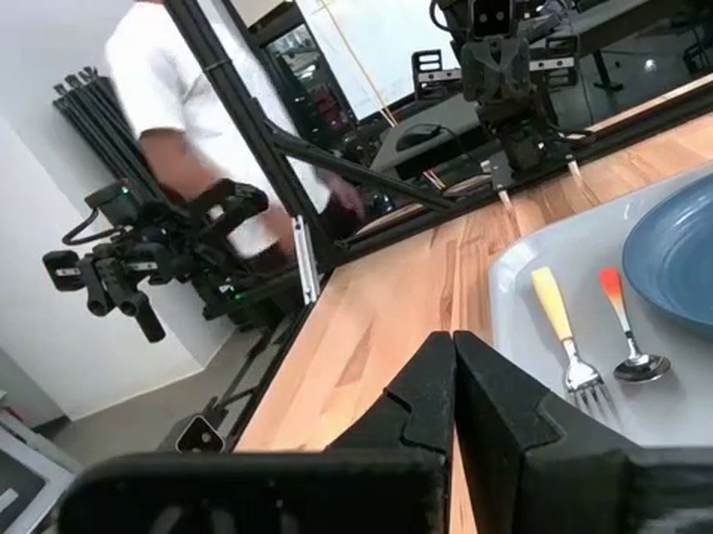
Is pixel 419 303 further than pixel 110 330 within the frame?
No

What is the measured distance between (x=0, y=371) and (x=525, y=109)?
12.922 ft

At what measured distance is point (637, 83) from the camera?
2984 mm

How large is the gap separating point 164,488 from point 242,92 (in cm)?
77.3

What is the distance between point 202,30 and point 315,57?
116.72 inches

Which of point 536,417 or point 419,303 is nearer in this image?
point 536,417

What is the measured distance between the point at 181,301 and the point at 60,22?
1805 millimetres

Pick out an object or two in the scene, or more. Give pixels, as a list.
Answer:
- person [170, 74]

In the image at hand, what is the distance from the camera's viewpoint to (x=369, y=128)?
10.992 feet

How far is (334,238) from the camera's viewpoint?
839 millimetres

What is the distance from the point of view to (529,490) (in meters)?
0.055

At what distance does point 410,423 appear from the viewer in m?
0.063

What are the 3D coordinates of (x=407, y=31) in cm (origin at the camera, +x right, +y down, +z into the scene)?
(33.0, -149.5, 302.3)

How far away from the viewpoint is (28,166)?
2820 mm

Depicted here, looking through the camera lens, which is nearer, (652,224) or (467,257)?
(652,224)

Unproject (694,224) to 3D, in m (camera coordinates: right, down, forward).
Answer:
(0.286, -0.036, 0.375)

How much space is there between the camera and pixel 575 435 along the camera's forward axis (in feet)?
0.191

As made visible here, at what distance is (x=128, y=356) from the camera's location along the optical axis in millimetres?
3281
